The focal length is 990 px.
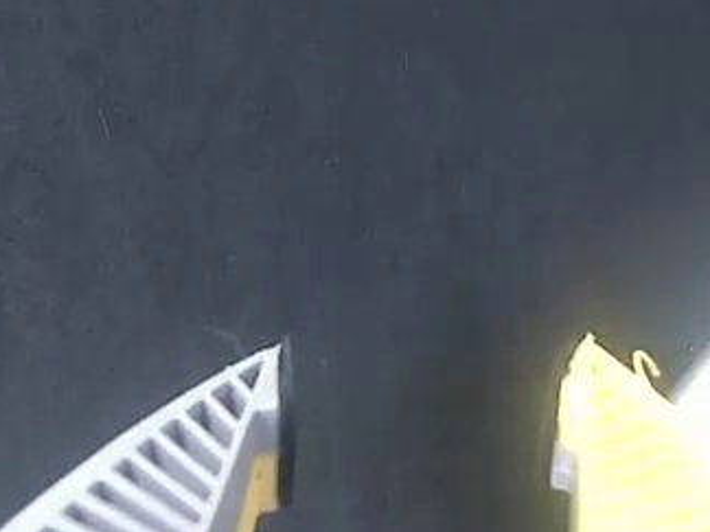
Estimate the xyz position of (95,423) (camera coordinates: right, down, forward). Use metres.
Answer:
(-0.044, 0.026, 0.173)

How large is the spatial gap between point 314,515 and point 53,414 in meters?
0.05

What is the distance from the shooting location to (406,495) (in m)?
0.17

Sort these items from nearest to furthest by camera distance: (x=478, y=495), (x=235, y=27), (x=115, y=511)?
(x=115, y=511), (x=478, y=495), (x=235, y=27)

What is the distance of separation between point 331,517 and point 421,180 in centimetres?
6.1

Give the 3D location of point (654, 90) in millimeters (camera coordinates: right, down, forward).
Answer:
(56, -33, 184)

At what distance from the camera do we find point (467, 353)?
173 mm

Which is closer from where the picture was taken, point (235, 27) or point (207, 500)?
point (207, 500)

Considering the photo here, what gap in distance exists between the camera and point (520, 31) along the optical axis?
0.618 feet

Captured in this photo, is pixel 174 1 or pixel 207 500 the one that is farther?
pixel 174 1

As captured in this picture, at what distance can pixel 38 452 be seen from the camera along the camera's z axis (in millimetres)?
172

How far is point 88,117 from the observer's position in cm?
18.7

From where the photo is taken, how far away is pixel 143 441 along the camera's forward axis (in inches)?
3.99

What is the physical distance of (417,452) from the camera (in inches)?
6.68

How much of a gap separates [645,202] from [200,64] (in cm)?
8.7

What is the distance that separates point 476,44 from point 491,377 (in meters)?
0.06

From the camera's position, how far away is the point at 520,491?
167 mm

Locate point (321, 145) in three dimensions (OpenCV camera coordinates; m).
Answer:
(-0.006, -0.022, 0.184)

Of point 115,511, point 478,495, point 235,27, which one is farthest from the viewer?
point 235,27

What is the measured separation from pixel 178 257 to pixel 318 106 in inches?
1.50

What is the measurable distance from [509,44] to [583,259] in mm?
44

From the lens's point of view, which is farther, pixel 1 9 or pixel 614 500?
pixel 1 9

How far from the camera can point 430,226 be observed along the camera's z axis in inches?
7.06
